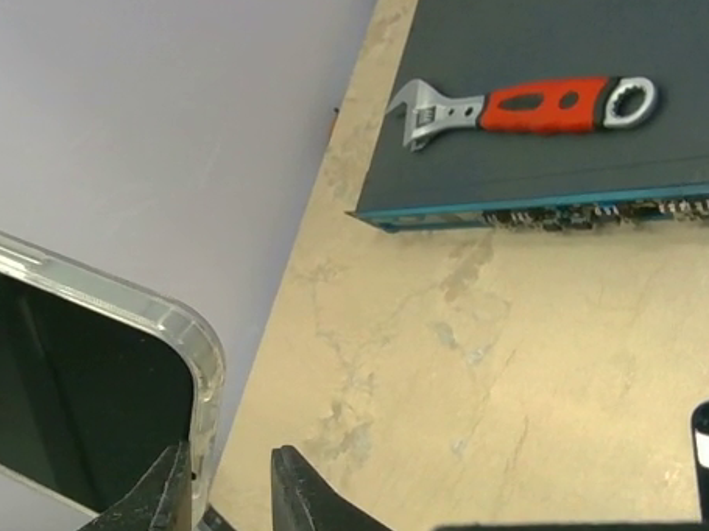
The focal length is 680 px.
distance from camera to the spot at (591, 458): 43.4cm
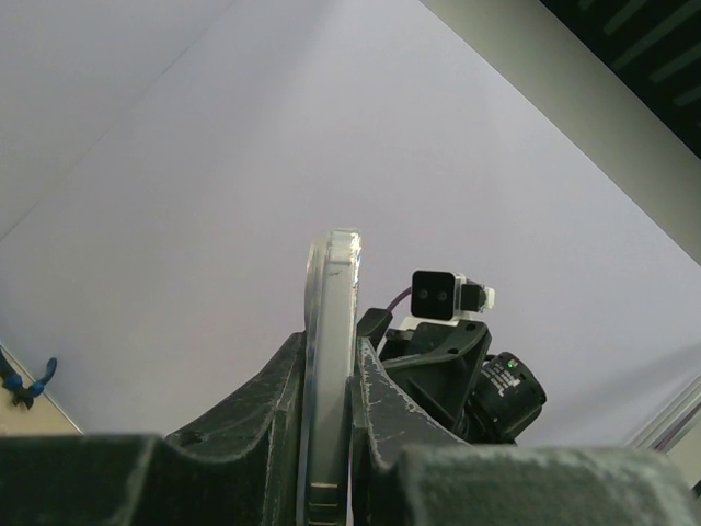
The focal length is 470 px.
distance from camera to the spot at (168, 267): 83.9cm
